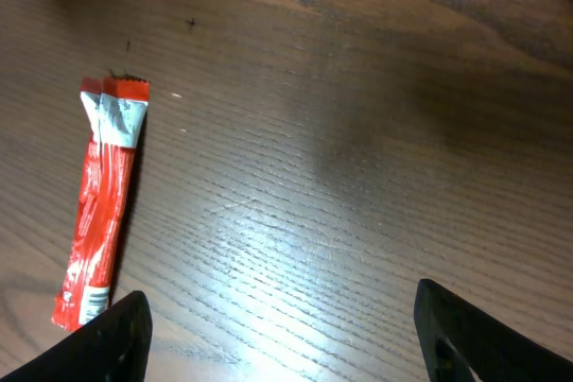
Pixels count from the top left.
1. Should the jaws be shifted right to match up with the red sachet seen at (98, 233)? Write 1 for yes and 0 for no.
0
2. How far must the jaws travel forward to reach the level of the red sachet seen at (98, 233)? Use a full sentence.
Counting only the direction the gripper points, the red sachet seen at (98, 233) is ahead of the jaw tips by 9 cm.
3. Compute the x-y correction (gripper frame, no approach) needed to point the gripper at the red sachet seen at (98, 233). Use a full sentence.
To center the red sachet seen at (98, 233) on the tool axis, the gripper moves 10 cm left and 3 cm down.
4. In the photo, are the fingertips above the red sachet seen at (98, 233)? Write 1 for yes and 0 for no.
0.
